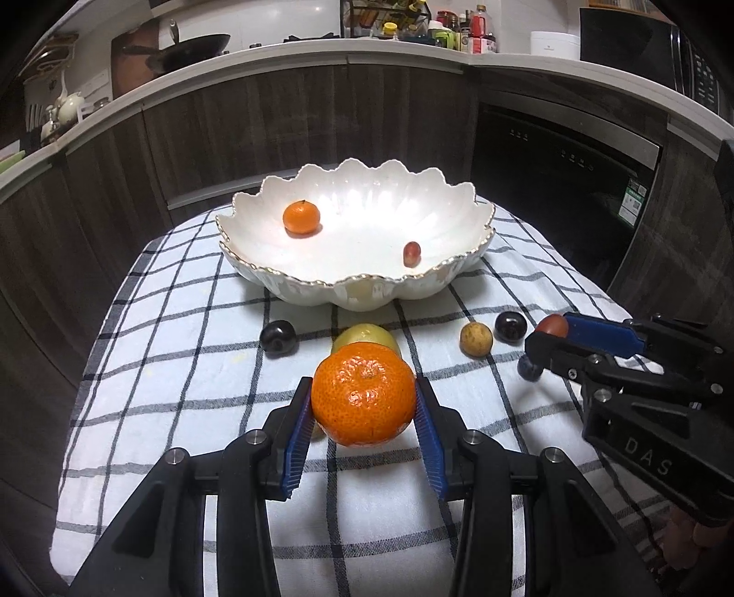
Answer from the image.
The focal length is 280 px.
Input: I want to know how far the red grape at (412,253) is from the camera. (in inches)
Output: Around 10.8 inches.
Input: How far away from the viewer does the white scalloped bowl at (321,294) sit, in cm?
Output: The white scalloped bowl at (321,294) sits about 19.0 centimetres away.
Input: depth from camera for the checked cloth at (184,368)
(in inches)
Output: Somewhere near 7.8 inches.
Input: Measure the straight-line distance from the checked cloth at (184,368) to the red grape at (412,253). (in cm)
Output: Just about 23.7 centimetres.
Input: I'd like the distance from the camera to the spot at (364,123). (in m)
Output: That's 0.673 metres.
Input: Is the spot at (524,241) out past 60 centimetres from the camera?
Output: no
